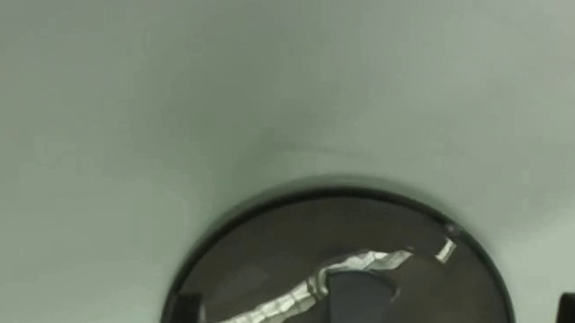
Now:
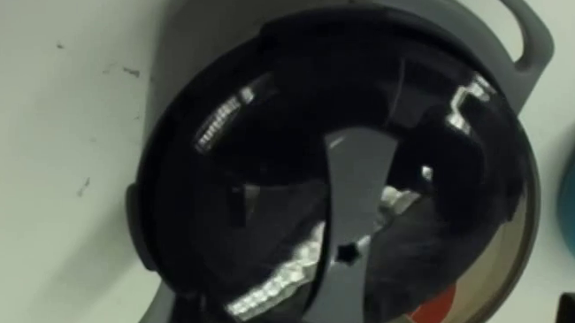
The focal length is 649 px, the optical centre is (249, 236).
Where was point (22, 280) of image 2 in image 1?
out of view
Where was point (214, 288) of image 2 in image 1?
moved
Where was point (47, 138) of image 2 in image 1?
out of view
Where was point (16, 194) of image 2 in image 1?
out of view
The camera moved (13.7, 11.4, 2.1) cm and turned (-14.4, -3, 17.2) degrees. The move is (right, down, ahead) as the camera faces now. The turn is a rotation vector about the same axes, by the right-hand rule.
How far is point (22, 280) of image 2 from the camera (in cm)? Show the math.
Match in image 1: out of view, so can't triangulate
Depth ~ 31.1 cm
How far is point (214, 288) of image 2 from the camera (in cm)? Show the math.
Match in image 1: it moved, so can't triangulate
Depth ~ 19.0 cm
